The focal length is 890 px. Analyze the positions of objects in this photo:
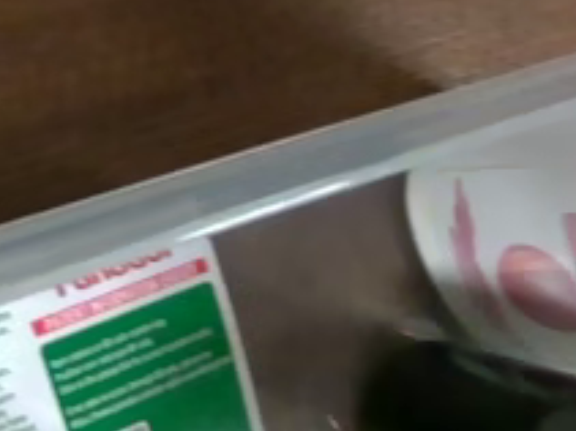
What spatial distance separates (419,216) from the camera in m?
0.21

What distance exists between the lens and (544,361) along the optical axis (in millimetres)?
197

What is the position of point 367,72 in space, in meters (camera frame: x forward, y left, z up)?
(0.212, -0.018, 0.033)

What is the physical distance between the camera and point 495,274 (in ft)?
0.63

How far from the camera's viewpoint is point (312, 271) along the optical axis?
0.20 metres

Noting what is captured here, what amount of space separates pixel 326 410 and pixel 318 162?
0.12 m

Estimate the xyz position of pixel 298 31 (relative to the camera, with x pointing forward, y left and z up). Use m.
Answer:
(0.203, -0.002, 0.041)

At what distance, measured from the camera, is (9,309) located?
0.467ft

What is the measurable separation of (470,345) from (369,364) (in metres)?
0.03

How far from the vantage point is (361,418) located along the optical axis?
212mm

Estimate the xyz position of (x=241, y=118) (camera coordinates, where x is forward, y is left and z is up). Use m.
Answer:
(0.196, 0.011, 0.021)

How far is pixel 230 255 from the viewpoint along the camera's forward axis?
19.4 centimetres

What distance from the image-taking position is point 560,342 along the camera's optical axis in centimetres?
18.7

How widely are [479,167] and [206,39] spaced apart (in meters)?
0.06

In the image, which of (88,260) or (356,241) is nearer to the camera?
(88,260)

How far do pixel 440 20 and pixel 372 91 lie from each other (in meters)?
0.03

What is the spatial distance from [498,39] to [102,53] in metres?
0.10

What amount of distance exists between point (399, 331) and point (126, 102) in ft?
0.28

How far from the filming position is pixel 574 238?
170 mm
